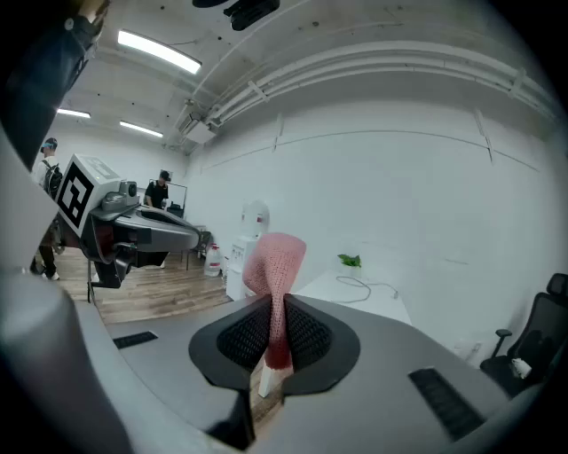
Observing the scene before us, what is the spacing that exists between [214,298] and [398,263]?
205.4 cm

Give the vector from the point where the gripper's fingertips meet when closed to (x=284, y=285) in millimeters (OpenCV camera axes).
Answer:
(8, -4, 4)

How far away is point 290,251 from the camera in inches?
5.01

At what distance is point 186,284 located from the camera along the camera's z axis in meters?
1.661

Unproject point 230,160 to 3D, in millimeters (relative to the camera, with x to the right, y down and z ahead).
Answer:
(-999, -1298, 2311)

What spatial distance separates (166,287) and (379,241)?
2517 mm

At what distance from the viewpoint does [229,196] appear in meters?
2.234

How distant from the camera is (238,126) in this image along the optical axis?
2310mm

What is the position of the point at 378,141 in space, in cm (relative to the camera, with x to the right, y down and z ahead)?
(90.4, -83.1, 98.5)

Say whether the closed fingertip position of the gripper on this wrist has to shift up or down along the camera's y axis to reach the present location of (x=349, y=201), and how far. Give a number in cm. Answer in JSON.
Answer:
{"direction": "up", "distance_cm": 30.4}

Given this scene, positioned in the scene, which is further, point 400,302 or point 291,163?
point 291,163

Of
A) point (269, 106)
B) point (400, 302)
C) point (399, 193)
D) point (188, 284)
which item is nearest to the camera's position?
point (400, 302)

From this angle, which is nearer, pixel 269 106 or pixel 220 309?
pixel 220 309

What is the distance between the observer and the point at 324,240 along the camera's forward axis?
4.159 ft

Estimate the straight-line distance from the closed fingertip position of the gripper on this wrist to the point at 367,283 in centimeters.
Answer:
113.6

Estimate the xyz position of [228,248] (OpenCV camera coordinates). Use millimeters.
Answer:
(-918, 332, 2175)

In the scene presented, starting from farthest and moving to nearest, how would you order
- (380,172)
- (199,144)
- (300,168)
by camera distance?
1. (199,144)
2. (300,168)
3. (380,172)

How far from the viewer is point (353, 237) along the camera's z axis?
111.5cm

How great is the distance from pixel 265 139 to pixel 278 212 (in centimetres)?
118.9

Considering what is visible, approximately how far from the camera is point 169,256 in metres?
2.336

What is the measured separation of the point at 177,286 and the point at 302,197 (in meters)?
2.041

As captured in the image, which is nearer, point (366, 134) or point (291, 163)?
point (366, 134)

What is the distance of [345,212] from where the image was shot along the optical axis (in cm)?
116.7

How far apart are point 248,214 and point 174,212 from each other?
3398 mm

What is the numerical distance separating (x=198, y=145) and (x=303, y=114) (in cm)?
368.7

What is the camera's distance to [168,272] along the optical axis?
5.798ft

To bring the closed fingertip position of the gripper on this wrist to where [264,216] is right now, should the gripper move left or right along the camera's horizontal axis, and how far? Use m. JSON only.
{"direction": "left", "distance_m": 0.222}
